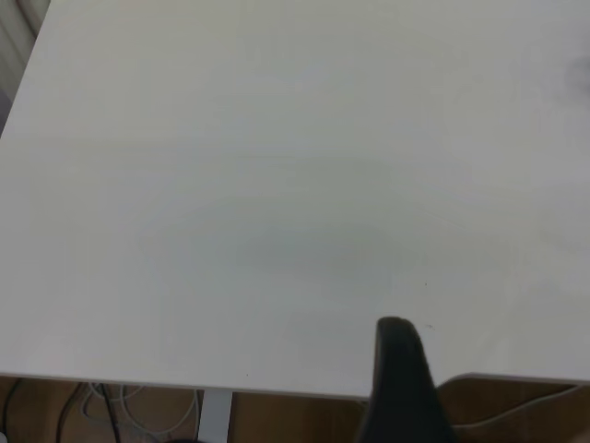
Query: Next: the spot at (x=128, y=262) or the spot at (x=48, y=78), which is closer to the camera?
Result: The spot at (x=128, y=262).
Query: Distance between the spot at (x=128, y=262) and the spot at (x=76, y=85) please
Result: About 0.214 m.
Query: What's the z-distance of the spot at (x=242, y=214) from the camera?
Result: About 0.520 m.
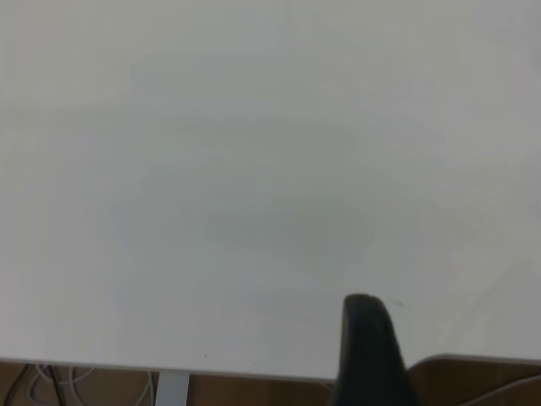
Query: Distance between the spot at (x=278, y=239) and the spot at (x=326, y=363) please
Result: About 0.399 m.
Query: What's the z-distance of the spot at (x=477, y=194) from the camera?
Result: About 0.513 m.
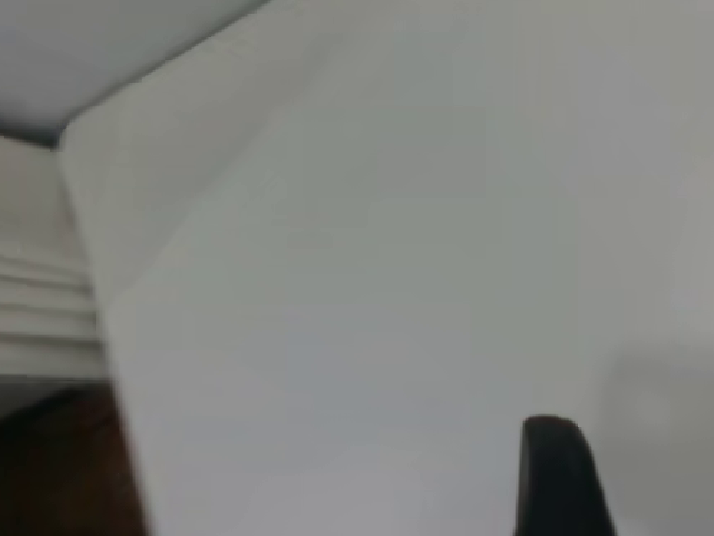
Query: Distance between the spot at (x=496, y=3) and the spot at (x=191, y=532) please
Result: About 0.462 m.
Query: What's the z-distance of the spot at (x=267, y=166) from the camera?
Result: About 0.698 m.
